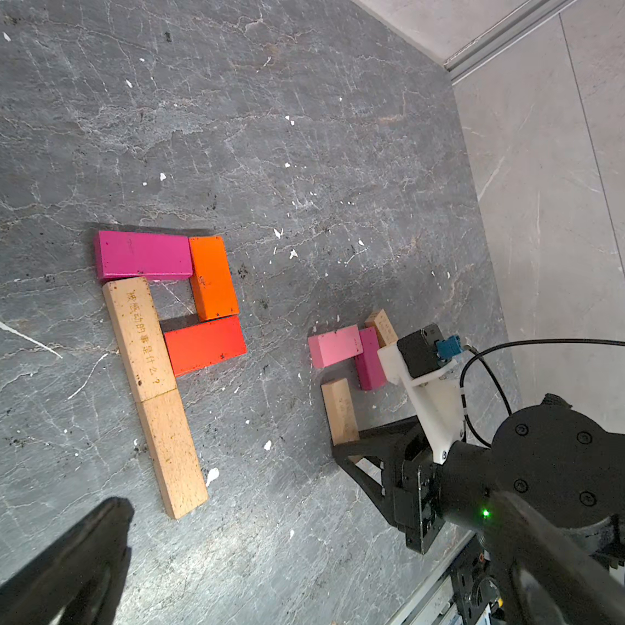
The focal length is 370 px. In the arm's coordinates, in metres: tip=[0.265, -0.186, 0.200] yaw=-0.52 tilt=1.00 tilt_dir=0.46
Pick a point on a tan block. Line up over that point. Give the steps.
Tan block: at (383, 327)
Going straight down, the gripper lands at: (115, 474)
Error right in the picture ≈ 0.256 m
Error up in the picture ≈ 0.131 m
Picture right, in the arm's axes = (cos(yaw), sin(yaw)) = (cos(-0.52), sin(-0.52)) = (0.868, -0.497)
Picture up, in the arm's axes = (-sin(yaw), cos(yaw)) = (0.497, 0.868)
Move = error right × picture right + error up × picture up = 0.256 × (0.868, -0.497) + 0.131 × (0.497, 0.868) = (0.287, -0.014) m
Goal = tip + move = (0.265, -0.186) + (0.287, -0.014) = (0.552, -0.200) m
Length of the move = √(0.287² + (-0.014)²) = 0.287 m
Lined up to begin with (within 0.02 m)? 0.287 ≥ 0.02, so no
